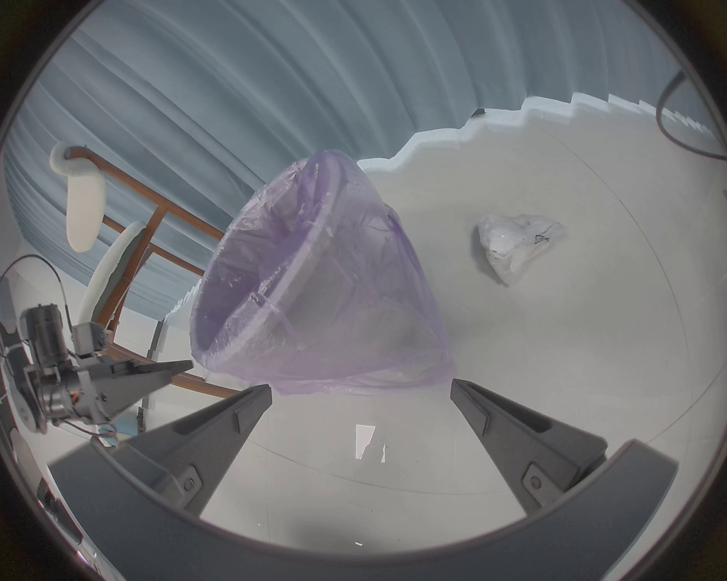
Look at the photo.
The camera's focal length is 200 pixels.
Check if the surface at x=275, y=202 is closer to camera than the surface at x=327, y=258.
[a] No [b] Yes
a
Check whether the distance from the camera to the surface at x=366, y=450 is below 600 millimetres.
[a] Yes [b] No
a
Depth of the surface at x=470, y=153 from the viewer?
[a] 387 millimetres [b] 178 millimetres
a
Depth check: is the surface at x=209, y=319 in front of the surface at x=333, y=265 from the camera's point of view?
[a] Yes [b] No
b
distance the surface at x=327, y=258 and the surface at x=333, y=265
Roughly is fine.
5 millimetres
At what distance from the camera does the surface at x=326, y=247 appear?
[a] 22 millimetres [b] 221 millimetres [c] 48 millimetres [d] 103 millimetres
d
